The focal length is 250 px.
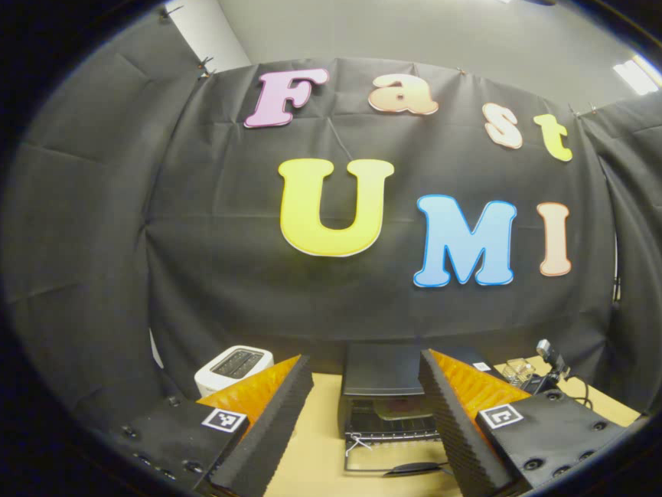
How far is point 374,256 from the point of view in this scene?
0.70 meters

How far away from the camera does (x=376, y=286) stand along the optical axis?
0.69 metres

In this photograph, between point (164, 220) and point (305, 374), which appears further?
point (164, 220)

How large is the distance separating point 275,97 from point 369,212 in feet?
2.05

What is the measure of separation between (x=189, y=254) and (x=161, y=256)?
0.13 m

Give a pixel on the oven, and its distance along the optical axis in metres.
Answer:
(389, 397), 0.359 metres

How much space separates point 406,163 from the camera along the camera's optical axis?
69.6 centimetres

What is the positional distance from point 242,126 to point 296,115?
200 millimetres

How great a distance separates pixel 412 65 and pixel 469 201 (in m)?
0.70

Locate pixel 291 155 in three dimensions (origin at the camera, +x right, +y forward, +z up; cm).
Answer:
(-13.5, 73.3, 34.0)

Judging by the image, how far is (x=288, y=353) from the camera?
0.72m

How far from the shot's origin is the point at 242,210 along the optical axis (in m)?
0.73

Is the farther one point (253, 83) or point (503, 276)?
point (253, 83)

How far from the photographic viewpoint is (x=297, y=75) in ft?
2.42

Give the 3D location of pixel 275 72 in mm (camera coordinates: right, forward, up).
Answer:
(-262, 748, 824)

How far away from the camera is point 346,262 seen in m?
0.70

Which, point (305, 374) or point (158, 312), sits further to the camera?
point (158, 312)

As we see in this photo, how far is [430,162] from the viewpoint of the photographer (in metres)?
0.69
